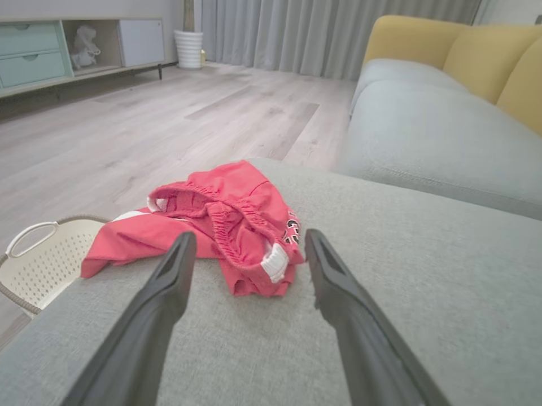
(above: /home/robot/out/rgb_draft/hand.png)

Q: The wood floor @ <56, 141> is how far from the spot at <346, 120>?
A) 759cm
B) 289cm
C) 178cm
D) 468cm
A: C
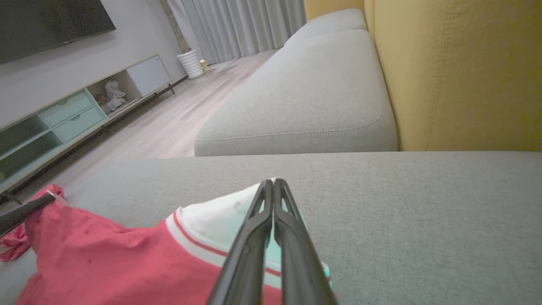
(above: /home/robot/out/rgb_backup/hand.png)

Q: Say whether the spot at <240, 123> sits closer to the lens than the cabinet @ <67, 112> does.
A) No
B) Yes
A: B
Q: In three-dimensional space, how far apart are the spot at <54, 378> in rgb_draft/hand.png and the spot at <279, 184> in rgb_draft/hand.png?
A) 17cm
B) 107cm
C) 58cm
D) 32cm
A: D
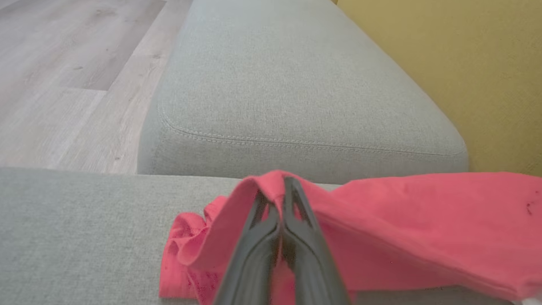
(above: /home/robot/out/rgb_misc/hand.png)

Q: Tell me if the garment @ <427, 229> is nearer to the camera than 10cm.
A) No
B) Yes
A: A
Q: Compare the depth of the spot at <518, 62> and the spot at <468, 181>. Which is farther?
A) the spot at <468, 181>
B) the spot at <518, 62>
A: B
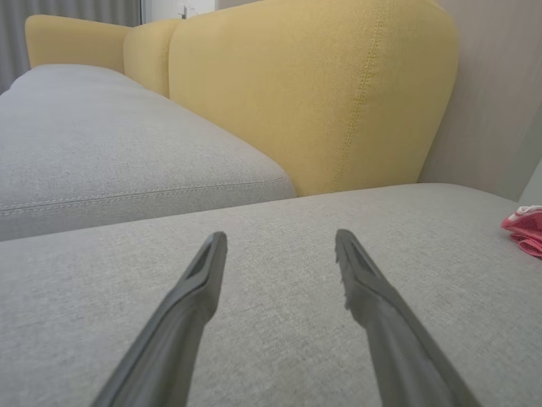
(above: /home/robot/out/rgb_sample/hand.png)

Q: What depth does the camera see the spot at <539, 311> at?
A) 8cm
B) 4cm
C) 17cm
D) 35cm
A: C
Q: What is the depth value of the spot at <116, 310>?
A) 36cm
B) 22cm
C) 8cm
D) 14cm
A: D
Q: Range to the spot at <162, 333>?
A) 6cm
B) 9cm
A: A
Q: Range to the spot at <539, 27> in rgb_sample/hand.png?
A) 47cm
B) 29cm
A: A
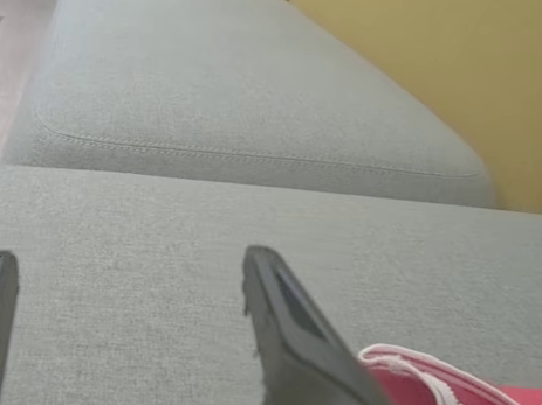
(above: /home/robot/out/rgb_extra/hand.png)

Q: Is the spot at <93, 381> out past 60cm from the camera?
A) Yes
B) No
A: B
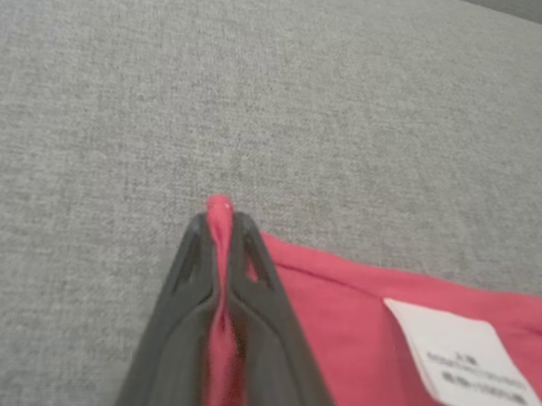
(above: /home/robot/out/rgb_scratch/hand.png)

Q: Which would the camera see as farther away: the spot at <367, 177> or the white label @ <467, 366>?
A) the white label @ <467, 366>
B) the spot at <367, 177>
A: B
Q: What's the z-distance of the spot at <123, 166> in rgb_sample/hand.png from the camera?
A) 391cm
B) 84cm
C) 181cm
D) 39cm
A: D
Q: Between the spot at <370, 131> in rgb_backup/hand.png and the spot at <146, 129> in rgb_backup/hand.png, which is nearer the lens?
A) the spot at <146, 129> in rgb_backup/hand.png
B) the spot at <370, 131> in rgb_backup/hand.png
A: B
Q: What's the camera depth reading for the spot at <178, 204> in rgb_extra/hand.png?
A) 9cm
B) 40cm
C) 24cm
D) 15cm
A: B
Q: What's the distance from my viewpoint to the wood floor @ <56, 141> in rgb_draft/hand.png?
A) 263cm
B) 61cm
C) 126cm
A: C
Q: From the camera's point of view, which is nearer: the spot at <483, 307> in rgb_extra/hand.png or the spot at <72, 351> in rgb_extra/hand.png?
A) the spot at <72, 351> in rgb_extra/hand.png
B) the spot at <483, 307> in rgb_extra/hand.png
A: A
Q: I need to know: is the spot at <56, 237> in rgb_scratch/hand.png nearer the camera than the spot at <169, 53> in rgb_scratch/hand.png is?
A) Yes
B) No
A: A
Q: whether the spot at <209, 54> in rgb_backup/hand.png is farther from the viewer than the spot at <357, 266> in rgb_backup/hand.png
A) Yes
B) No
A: A
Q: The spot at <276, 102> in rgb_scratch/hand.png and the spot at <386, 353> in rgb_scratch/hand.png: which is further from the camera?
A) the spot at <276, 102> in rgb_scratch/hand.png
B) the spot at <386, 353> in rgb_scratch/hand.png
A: A
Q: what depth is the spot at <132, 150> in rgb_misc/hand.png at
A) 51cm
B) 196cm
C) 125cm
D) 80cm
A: D
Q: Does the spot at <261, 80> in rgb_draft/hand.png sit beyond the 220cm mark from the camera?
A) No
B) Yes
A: B
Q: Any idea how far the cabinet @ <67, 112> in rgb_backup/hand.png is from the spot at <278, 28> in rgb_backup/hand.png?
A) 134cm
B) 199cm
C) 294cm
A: C
